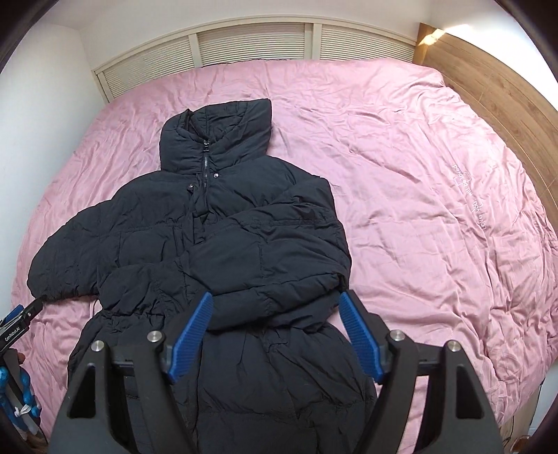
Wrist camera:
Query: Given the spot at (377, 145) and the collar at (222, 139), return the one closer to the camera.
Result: collar at (222, 139)
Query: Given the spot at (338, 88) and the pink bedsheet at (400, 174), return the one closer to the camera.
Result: pink bedsheet at (400, 174)
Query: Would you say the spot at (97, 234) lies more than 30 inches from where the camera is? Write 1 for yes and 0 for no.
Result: 0
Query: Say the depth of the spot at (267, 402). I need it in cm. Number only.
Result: 21.6
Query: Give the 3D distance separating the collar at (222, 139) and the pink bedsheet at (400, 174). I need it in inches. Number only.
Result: 17.3
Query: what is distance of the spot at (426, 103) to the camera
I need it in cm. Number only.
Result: 57.6
